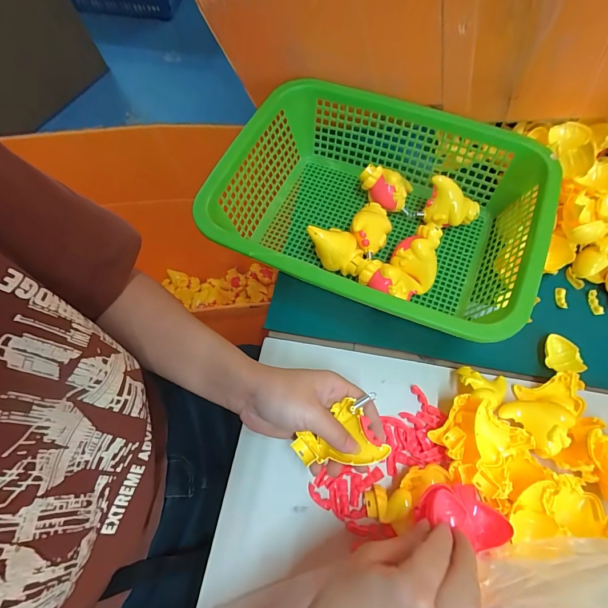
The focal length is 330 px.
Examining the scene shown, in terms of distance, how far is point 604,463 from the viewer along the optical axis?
0.867 feet

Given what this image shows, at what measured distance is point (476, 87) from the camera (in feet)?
1.331

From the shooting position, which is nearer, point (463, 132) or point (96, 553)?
point (96, 553)

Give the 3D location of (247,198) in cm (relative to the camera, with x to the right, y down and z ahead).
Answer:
(-6.8, -12.9, 42.3)

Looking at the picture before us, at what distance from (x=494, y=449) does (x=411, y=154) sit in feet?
1.208

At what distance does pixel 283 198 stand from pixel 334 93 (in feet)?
0.461

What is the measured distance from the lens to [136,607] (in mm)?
299

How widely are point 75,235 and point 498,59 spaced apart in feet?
1.532

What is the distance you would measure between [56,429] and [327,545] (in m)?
0.244

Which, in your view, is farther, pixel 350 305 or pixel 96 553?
pixel 350 305

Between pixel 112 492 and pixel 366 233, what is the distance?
34.8 cm

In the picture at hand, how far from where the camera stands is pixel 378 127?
1.433 ft

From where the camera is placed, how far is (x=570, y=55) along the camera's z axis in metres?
0.353

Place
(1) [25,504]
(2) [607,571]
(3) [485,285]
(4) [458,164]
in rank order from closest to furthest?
(1) [25,504] → (2) [607,571] → (3) [485,285] → (4) [458,164]

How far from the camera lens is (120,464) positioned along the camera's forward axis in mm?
268

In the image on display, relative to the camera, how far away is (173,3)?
177.6cm

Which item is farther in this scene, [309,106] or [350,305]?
[309,106]

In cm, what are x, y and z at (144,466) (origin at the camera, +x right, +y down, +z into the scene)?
(-13.4, 13.8, 27.8)

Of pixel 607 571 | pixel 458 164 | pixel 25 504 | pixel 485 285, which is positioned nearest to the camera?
pixel 25 504

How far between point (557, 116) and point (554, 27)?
0.098 meters

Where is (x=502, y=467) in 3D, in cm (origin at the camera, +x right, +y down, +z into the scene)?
(18.7, 15.3, 29.0)

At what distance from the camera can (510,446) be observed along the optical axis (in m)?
0.295

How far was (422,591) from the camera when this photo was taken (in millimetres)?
181
